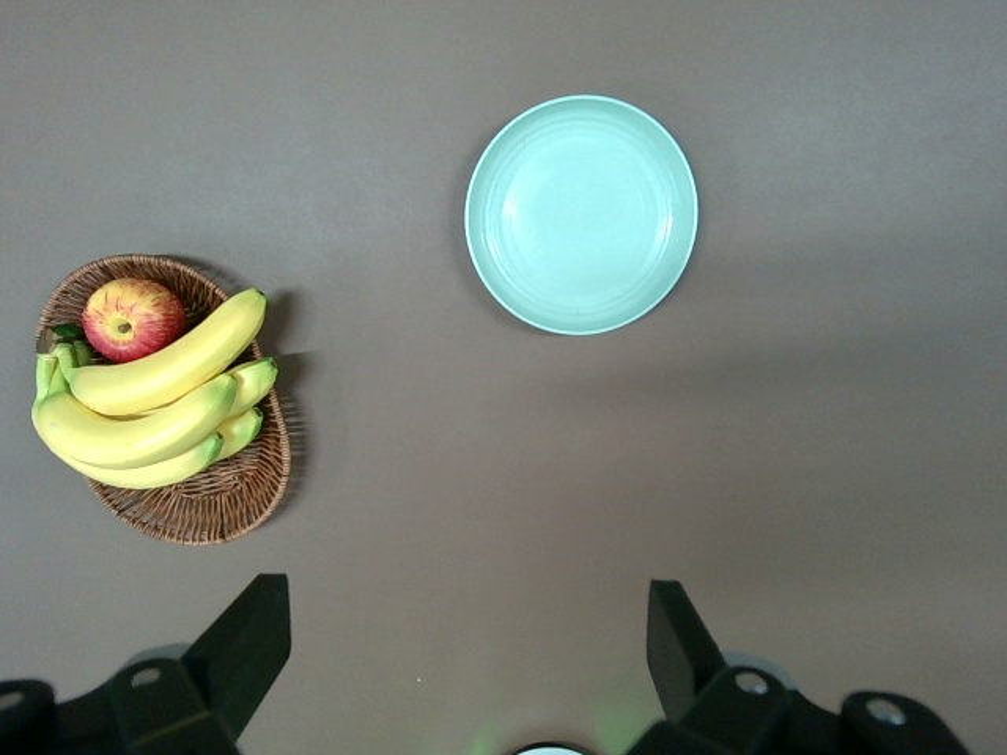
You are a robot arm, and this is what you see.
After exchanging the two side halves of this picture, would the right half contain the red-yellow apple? yes
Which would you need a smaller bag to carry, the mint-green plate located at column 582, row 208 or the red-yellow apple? the red-yellow apple
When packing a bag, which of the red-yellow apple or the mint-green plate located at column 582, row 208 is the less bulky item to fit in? the red-yellow apple
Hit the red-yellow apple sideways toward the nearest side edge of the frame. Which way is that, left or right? left
